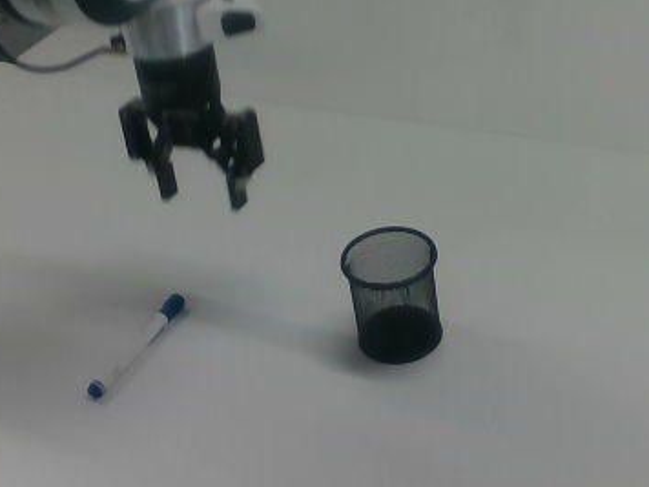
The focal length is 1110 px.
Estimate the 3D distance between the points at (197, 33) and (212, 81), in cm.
5.4
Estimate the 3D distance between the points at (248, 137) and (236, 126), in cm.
2.1
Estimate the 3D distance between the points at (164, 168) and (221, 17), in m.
0.187
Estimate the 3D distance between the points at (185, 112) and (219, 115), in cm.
3.5
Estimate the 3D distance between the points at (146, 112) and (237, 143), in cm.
10.2
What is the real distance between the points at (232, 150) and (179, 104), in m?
0.079
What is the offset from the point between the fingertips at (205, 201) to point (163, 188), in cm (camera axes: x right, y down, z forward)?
-4.2, -1.3, 0.2
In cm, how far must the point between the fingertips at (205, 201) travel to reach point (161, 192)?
4.6
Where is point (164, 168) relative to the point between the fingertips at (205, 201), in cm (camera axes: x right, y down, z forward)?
-4.0, -3.3, -0.1
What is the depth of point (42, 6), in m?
0.883
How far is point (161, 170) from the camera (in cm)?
109.2
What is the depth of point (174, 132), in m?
1.054
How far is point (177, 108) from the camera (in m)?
1.008
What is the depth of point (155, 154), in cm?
107.9
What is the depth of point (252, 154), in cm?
105.0
